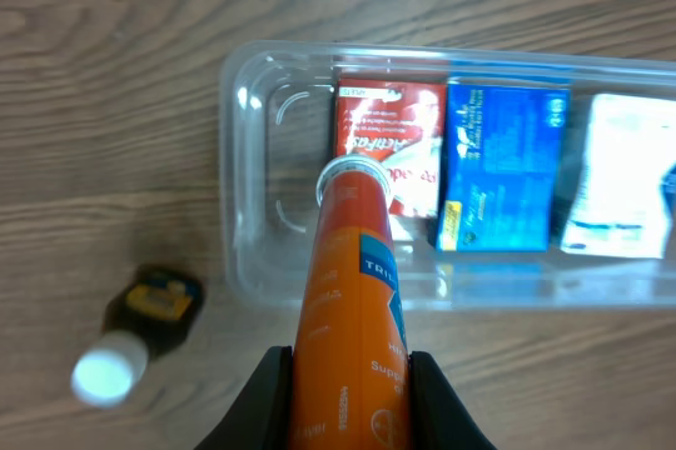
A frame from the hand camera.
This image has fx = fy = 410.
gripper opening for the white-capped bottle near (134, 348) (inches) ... 1.7
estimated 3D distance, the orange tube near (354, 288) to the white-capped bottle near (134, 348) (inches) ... 6.8
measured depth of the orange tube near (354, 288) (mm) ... 97
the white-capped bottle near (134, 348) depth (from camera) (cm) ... 21.7
